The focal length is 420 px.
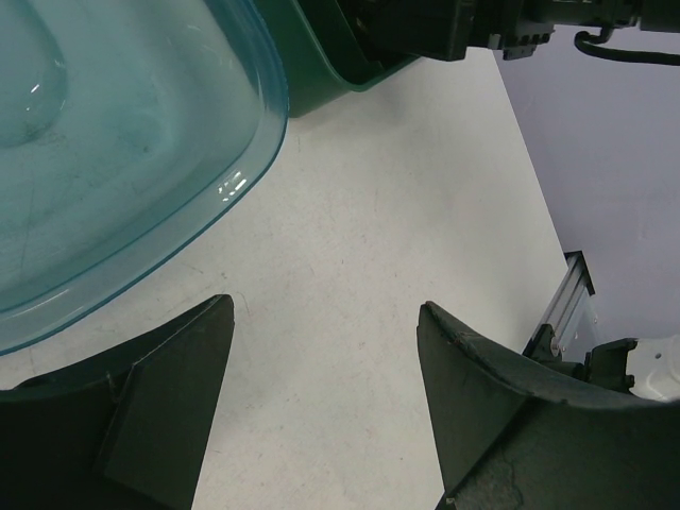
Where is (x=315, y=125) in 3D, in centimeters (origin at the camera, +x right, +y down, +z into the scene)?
(-2.0, -12.0, 37.5)

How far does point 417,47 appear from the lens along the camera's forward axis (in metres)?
0.27

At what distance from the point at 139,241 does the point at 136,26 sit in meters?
0.17

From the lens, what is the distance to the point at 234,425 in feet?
0.95

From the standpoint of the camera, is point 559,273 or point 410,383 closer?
point 410,383

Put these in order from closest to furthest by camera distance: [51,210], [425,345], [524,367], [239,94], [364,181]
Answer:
[524,367], [425,345], [51,210], [239,94], [364,181]

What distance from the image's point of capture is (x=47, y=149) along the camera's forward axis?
235 millimetres

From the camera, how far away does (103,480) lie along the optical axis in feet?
0.23

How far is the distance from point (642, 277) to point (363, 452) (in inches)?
24.72

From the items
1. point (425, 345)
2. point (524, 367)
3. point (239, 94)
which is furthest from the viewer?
point (239, 94)

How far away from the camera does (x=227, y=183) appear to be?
224mm

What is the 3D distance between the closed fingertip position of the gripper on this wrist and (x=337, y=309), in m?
0.22

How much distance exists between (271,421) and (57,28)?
0.951 feet

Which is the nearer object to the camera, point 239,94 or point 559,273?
point 239,94

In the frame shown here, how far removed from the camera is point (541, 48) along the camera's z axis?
63.5cm

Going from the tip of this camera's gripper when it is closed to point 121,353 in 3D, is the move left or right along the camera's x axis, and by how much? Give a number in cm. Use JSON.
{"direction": "left", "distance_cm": 4.3}

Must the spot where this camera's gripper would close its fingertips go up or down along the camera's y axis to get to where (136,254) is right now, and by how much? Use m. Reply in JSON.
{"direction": "up", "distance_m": 0.020}

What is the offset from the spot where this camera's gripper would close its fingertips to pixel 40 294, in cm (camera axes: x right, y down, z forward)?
(-11.5, -0.3, 1.7)

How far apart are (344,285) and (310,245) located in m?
0.05

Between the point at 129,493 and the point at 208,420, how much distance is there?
1.77 inches

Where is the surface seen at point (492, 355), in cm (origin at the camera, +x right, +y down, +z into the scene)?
(3.5, 2.1, 9.3)

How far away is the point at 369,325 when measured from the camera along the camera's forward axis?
38.9cm

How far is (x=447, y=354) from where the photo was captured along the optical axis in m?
0.11

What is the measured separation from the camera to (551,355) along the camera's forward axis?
2.047ft

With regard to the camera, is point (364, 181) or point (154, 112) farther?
point (364, 181)

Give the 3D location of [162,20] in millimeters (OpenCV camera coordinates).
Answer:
(-116, -158, 273)

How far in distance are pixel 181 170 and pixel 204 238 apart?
49 mm
